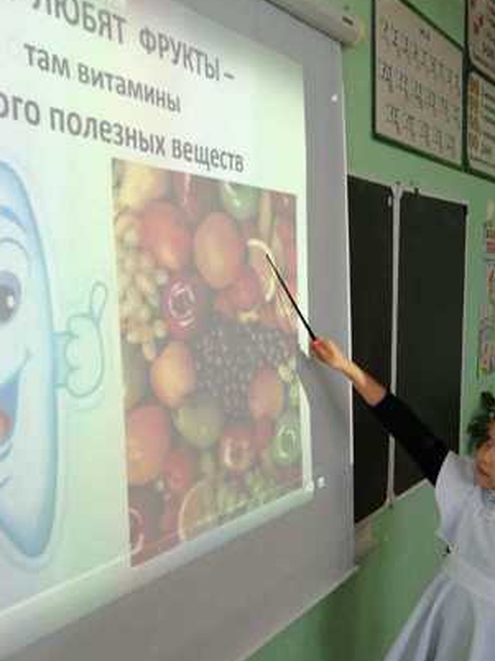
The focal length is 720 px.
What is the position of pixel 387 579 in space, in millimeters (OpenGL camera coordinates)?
(423, -755, -2144)

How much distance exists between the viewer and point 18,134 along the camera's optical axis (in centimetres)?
87

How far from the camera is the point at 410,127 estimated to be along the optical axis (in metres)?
2.10

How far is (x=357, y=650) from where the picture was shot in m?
1.95

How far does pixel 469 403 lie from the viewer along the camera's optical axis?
275 cm

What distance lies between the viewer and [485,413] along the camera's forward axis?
2.83 meters

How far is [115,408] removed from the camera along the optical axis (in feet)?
3.32

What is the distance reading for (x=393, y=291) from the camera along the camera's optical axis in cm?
204

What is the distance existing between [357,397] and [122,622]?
96 centimetres

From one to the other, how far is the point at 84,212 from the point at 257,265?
0.44m

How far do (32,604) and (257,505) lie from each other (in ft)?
1.77

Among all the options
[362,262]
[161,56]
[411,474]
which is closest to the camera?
[161,56]

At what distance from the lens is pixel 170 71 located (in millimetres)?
1106

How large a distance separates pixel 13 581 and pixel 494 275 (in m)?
2.48

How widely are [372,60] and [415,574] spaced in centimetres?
158

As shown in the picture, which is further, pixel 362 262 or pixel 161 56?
pixel 362 262

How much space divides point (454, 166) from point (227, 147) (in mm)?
1422

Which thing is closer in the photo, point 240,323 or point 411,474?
point 240,323

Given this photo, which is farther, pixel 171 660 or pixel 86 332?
pixel 171 660

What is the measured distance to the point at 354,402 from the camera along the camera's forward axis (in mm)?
1839

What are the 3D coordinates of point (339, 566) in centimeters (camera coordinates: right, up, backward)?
(22, -56, -167)

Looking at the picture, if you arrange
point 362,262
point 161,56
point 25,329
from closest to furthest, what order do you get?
point 25,329, point 161,56, point 362,262

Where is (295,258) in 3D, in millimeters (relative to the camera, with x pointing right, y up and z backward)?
(95, 142, -1449)
